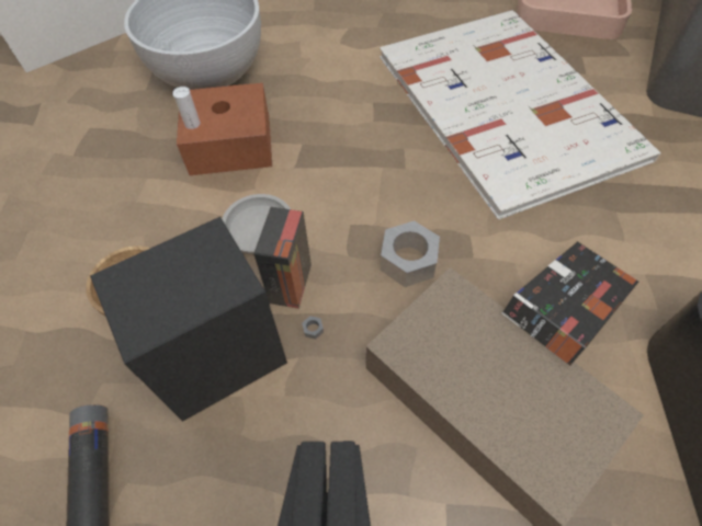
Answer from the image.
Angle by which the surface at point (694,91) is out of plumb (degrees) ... 0
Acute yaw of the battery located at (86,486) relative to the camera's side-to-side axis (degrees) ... 75
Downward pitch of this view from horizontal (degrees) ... 57
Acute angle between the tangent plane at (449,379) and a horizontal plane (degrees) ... 0
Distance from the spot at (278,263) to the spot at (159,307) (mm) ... 80
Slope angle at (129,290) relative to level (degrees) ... 0
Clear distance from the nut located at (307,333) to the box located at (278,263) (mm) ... 12
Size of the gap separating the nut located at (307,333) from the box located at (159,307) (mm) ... 19
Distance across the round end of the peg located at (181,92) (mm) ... 12
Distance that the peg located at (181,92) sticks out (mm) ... 30
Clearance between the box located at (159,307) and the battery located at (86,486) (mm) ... 35
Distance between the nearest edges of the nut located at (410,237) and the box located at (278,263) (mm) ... 50
